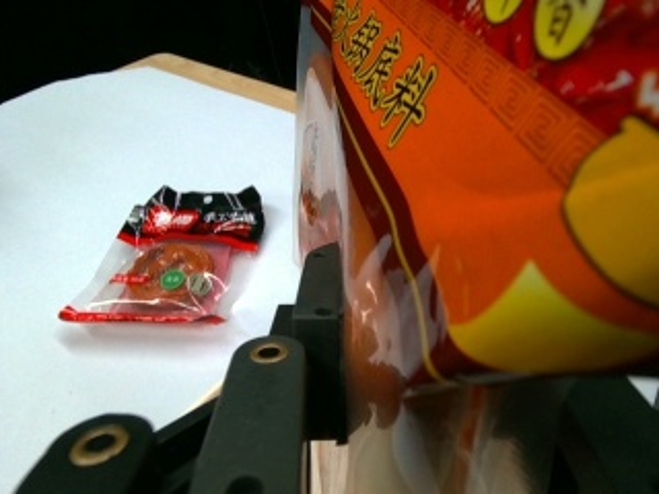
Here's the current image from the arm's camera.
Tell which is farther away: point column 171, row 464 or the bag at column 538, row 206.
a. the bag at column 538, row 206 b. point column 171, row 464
b

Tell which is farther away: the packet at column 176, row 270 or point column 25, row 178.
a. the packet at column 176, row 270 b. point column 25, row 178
b

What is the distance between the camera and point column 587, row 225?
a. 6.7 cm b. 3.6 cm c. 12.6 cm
b

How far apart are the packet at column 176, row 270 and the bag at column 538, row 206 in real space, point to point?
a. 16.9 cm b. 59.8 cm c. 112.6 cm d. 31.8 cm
d

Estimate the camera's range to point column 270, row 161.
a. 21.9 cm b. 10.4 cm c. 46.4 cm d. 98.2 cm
c

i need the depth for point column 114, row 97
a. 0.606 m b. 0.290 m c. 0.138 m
a

